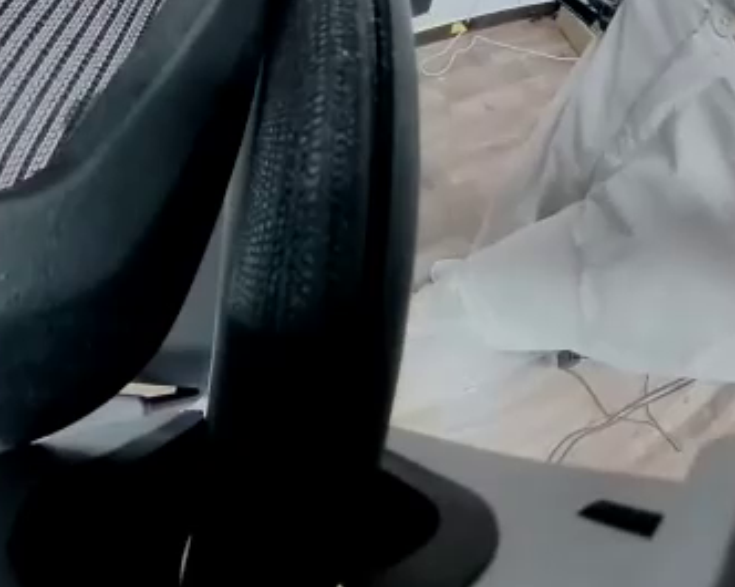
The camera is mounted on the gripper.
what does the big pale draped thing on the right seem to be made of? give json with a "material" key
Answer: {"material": "fabric or thin sheeting"}
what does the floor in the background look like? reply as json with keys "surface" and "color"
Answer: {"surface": "wood-look floor", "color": "light brown"}
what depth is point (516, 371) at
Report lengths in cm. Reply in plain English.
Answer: From the viewpoint of this photo, point (516, 371) is 97.8 cm away.
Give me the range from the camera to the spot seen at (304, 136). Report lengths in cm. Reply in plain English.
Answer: The z-distance from the camera to the spot seen at (304, 136) is 6.9 cm.
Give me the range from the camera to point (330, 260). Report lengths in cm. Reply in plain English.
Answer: Along the camera's viewing axis, point (330, 260) is 7.2 cm out.
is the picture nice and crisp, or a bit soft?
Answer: it's a bit soft and blurry, with the dark parts losing most of their detail.
